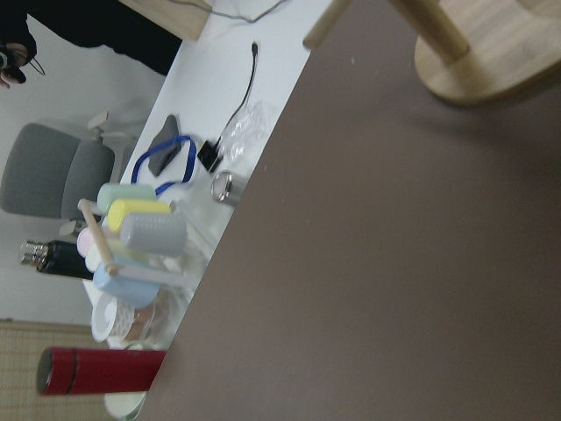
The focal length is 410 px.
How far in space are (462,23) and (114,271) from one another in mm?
542

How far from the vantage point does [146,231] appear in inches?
24.51

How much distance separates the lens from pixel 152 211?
0.70 metres

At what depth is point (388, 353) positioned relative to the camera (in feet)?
1.07

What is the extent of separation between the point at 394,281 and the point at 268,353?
157 mm

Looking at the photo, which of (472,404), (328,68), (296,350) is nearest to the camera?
(472,404)

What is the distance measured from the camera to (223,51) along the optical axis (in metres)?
0.93

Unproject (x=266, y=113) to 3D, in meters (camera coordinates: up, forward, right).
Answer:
(0.176, 0.724, -0.025)

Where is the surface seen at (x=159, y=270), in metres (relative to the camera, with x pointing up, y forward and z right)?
(-0.095, 0.669, -0.198)

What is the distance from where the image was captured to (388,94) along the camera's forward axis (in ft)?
1.34

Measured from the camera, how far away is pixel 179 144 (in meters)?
0.95

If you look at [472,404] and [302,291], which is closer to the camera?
[472,404]

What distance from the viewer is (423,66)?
0.38 m

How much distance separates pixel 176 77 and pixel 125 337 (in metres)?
0.69

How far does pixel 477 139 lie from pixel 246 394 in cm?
32.7

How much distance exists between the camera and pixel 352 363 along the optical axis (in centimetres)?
34.6

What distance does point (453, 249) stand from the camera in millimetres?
315

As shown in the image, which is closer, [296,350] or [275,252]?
[296,350]

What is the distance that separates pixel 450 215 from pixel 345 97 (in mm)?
191

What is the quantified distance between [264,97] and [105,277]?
412 mm

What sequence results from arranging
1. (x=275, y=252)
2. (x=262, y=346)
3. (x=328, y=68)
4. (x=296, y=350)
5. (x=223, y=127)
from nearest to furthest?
(x=296, y=350) < (x=262, y=346) < (x=275, y=252) < (x=328, y=68) < (x=223, y=127)

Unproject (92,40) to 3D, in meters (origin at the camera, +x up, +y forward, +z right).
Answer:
(0.519, 1.227, -0.569)

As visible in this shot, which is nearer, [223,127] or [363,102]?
[363,102]
